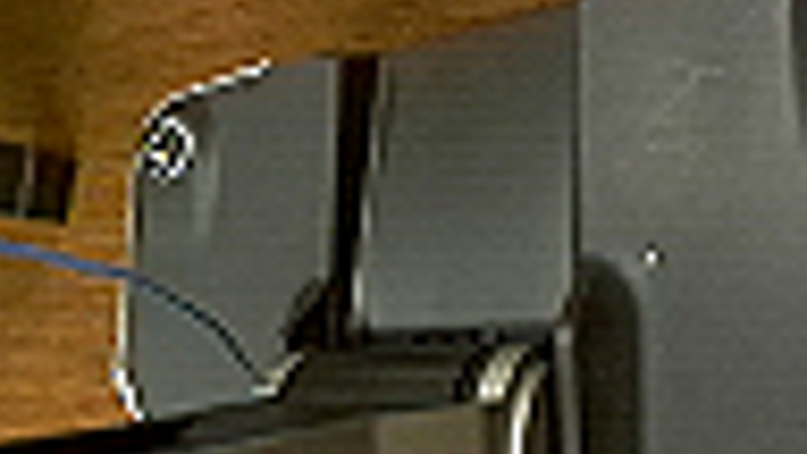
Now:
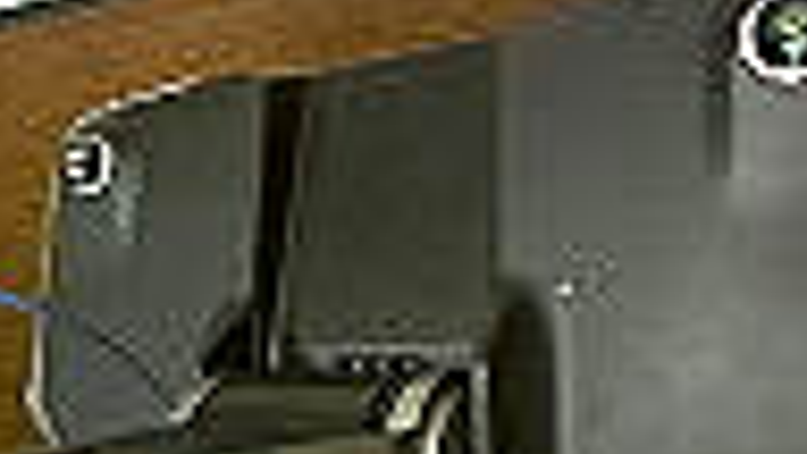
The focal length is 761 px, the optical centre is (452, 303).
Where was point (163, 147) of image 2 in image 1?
[240, 130]
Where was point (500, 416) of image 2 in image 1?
[585, 386]
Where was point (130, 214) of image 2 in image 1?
[208, 197]
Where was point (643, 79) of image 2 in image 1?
[728, 43]
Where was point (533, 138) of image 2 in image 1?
[614, 108]
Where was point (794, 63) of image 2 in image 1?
out of view
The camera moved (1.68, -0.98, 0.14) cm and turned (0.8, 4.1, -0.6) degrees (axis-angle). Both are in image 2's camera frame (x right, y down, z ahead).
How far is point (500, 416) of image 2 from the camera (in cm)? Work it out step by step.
Match in image 1: (585, 386)
Lens distortion: small
Without the rotation = (585, 386) rotated by (-0.8, -4.1, 0.6) degrees = (529, 397)
Disparity in x = 529 - 500 = 29 px
Pixels from centre = 529 - 452 = 77 px
Depth = (focal length * move right - pixels from centre * move ahead) / disparity = (761 * 1.68 - 77 * 0.14) / 29 = (1278.48 - 10.78) / 29 = 1267.7 / 29 = 43.7 cm
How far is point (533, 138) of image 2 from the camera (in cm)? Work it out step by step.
Match in image 1: (614, 108)
Lens distortion: small
Without the rotation = (614, 108) rotated by (-0.8, -4.1, 0.6) degrees = (559, 123)
Disparity in x = 559 - 533 = 26 px
Pixels from centre = 559 - 452 = 107 px
Depth = (focal length * move right - pixels from centre * move ahead) / disparity = (761 * 1.68 - 107 * 0.14) / 26 = (1278.48 - 14.98) / 26 = 1263.5 / 26 = 48.6 cm
